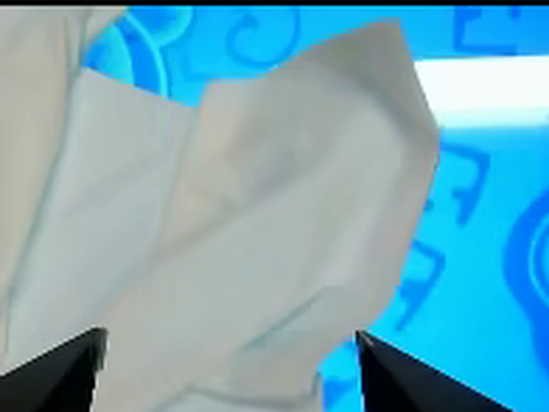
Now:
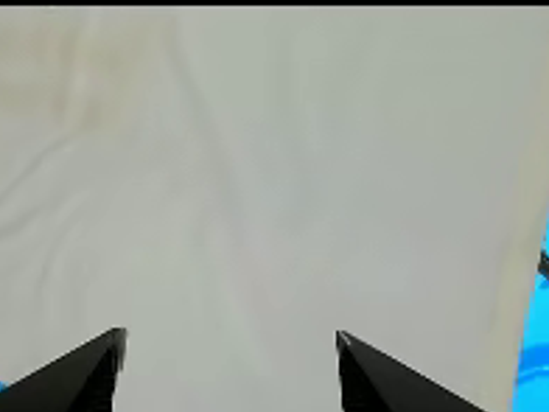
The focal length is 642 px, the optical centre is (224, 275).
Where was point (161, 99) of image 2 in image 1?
out of view
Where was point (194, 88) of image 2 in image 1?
out of view
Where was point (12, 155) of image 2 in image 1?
out of view
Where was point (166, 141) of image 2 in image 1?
out of view
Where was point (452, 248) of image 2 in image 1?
out of view
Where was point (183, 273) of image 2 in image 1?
out of view
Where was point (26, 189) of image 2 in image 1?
out of view
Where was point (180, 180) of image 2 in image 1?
out of view
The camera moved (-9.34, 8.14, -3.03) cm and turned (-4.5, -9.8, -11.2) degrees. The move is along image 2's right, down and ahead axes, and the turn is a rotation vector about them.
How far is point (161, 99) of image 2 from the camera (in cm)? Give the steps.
In image 1: out of view, so can't triangulate
Depth ≈ 47.4 cm
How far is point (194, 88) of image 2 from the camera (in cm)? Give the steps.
In image 1: out of view, so can't triangulate
Depth ≈ 46.5 cm
